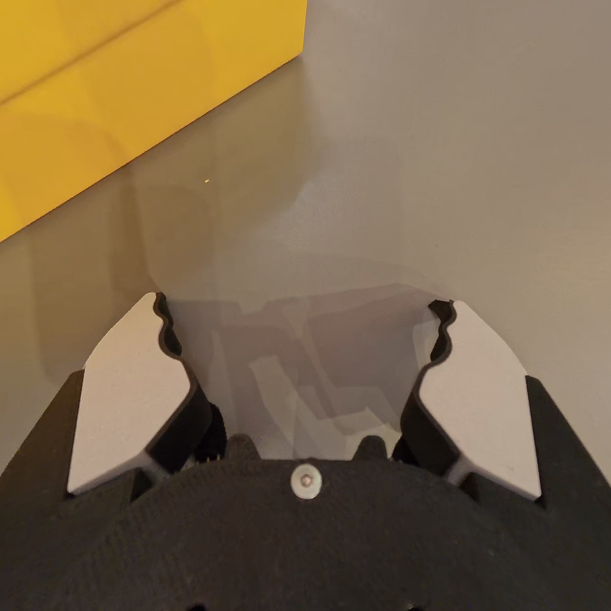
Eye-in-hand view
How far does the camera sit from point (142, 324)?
9.4 centimetres

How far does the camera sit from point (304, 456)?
12.5 centimetres

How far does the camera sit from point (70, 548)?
4.4 centimetres

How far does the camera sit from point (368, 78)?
15.0 centimetres

